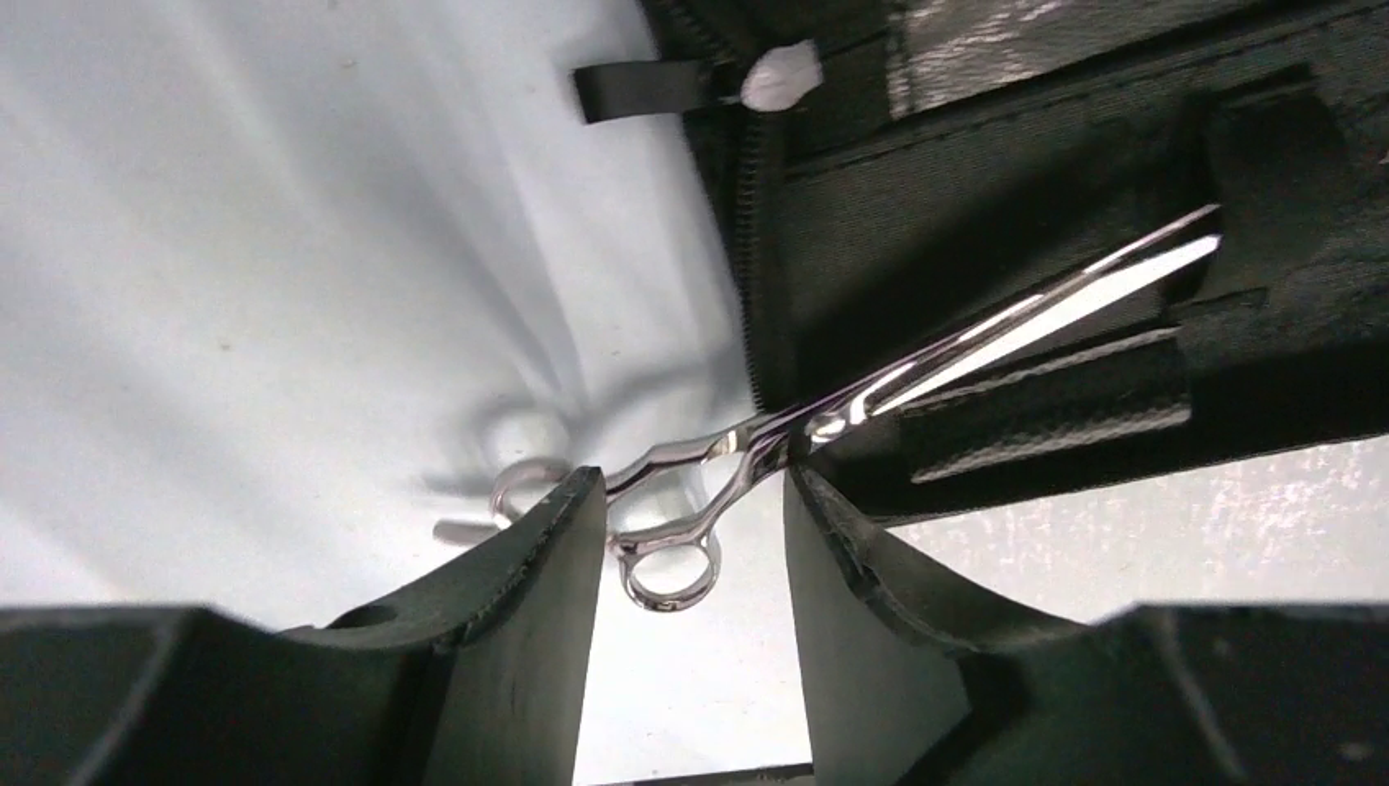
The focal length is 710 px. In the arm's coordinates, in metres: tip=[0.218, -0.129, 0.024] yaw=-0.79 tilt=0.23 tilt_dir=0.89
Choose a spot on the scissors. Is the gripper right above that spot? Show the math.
Scissors: at (773, 438)
Where the gripper would land: (693, 448)
Offset right in the image ≈ 0.017 m
Offset up in the image ≈ 0.009 m
Image right, in the arm's axes = (cos(yaw), sin(yaw)) = (cos(-0.79), sin(-0.79)) = (0.704, -0.710)
Image up, in the arm's axes = (-sin(yaw), cos(yaw)) = (0.710, 0.704)
Move = offset right · image right + offset up · image up = 0.017 · (0.704, -0.710) + 0.009 · (0.710, 0.704) = (0.018, -0.006) m
Goal = tip + move = (0.218, -0.129) + (0.018, -0.006) = (0.236, -0.135) m
Distance to move = √(0.018² + (-0.006)²) = 0.019 m
Lined up (within 0.02 m)? 0.019 < 0.02, so yes
